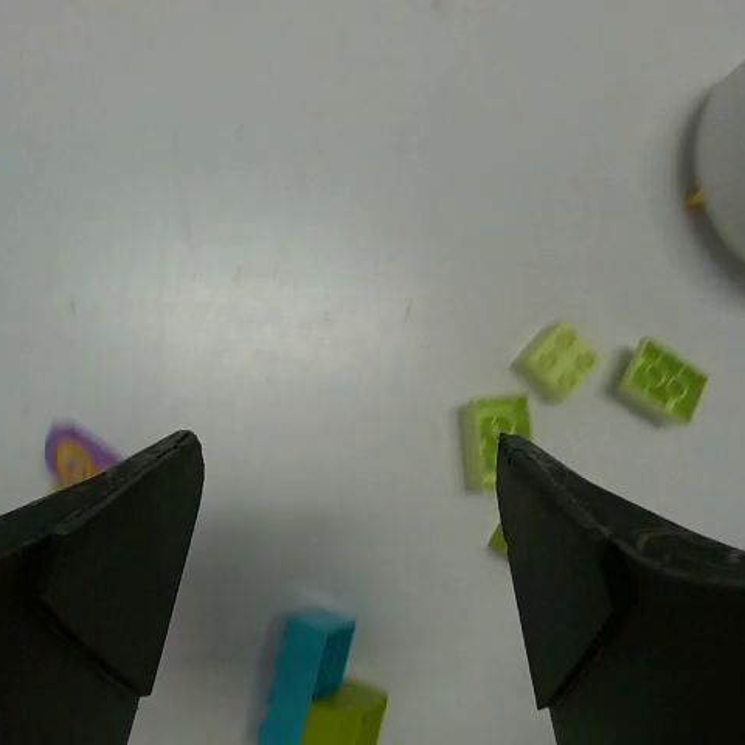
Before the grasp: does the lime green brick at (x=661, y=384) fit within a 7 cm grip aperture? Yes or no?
Yes.
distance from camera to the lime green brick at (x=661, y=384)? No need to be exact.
34 cm.
